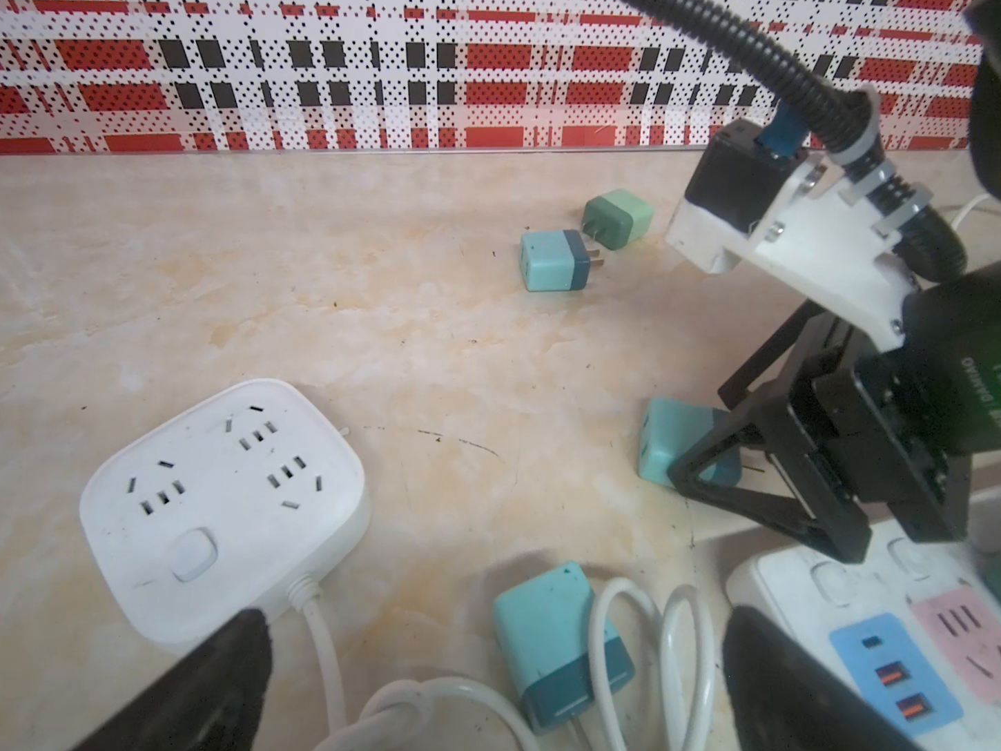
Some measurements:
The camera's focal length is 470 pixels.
Given the white power strip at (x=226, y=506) and the teal plug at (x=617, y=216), the object that is smaller in reality is the teal plug.
If the white power strip were picked up and set down at the teal plug, it would have traveled across the image to the right.
In this shot, the vertical image direction of the teal plug with respect to the white power strip is up.
